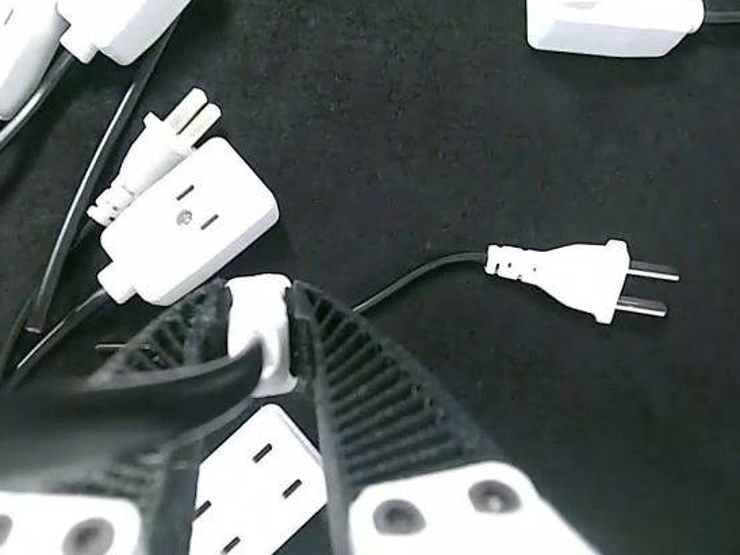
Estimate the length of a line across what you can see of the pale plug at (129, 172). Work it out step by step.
Actual size ≈ 5.3 cm
Edges: (88, 214), (206, 96)
Size in the image = √((206 − 88)² + (214 − 96)²) = 167 px
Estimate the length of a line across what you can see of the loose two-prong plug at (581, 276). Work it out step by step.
Actual size ≈ 2.0 cm
Edges: (580, 244), (583, 313)
Size in the image = √((583 − 580)² + (313 − 244)²) = 69 px
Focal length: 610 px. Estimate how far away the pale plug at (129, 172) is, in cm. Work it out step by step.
Depth = focal length × actual size / size in the image = 610 × 5.3 / 167 = 19.4 cm
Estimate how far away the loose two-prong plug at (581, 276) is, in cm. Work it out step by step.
Depth = focal length × actual size / size in the image = 610 × 2.0 / 69 = 17.7 cm
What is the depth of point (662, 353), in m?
0.186
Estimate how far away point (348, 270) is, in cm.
19.5
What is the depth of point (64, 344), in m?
0.191
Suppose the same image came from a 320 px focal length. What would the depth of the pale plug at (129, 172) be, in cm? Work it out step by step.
Depth = focal length × actual size / size in the image = 320 × 5.3 / 167 = 10.2 cm
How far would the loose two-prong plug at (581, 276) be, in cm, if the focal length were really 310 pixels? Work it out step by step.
Depth = focal length × actual size / size in the image = 310 × 2.0 / 69 = 9.0 cm
